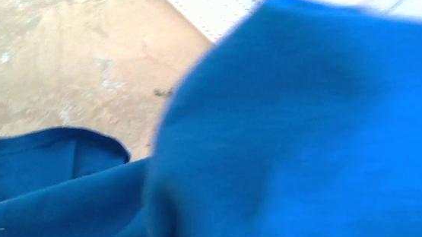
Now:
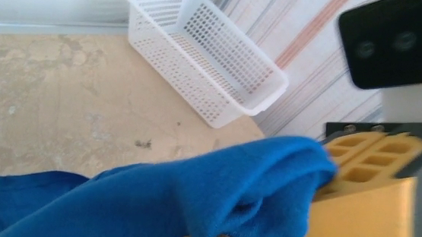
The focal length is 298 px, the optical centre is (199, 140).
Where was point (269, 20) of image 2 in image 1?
out of view
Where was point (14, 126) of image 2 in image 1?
[10, 76]
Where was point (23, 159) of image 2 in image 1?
[23, 114]
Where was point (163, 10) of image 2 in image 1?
out of view
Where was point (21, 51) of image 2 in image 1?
out of view
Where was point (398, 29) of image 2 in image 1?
out of view
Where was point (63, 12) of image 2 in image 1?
out of view
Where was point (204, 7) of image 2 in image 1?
out of view
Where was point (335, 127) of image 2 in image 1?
moved
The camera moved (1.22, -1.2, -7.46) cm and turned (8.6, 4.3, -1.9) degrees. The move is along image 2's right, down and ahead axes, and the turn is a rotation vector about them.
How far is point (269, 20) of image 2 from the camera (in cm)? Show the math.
In image 1: out of view, so can't triangulate
Depth by eye ~ 70.9 cm
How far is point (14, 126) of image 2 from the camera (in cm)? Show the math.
In image 1: (10, 76)
Lens distortion: small
Without the rotation = (10, 76) rotated by (-8.6, -4.3, 1.9) degrees = (-17, 113)
Shift in x = -17 - 14 = -31 px
Pixels from centre = -17 - 199 = -216 px
Depth = (focal length * move right - pixels from centre * move ahead) / shift = (298 * 1.22 - (-216) * (-7.46)) / (-31) = (363.56 - 1611.36) / (-31) = -1247.8 / (-31) = 40.3 cm
